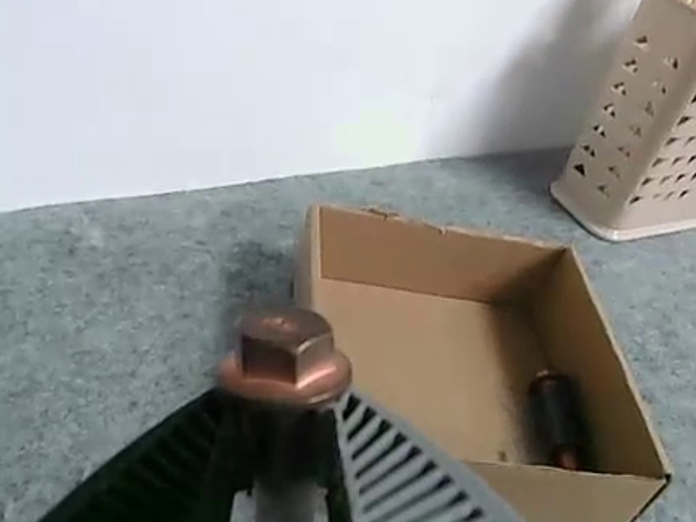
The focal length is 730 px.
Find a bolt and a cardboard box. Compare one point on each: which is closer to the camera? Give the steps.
Bolt: at (287, 357), depth ≈ 10.9 cm
Cardboard box: at (429, 252), depth ≈ 41.0 cm
Comparison: 10.9 < 41.0
Closer to the camera: bolt
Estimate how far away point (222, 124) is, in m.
0.445
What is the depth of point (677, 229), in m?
0.543
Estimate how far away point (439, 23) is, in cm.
47.1
